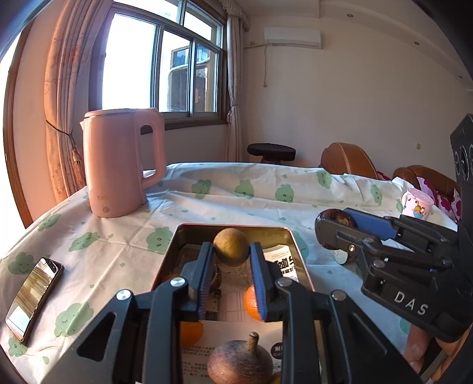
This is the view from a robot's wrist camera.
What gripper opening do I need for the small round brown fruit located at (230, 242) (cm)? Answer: 2.2
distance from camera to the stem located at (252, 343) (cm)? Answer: 9.1
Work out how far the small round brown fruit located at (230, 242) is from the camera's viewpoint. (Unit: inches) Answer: 4.5
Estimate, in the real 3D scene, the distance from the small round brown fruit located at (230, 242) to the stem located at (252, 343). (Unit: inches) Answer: 2.8
